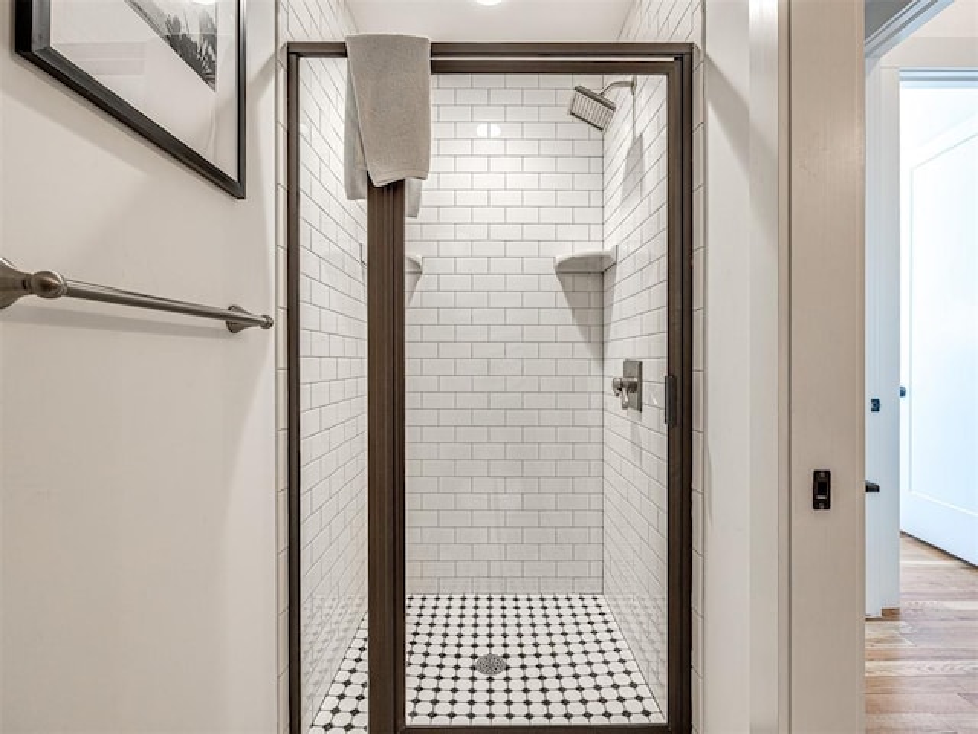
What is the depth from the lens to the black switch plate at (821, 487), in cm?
109.7
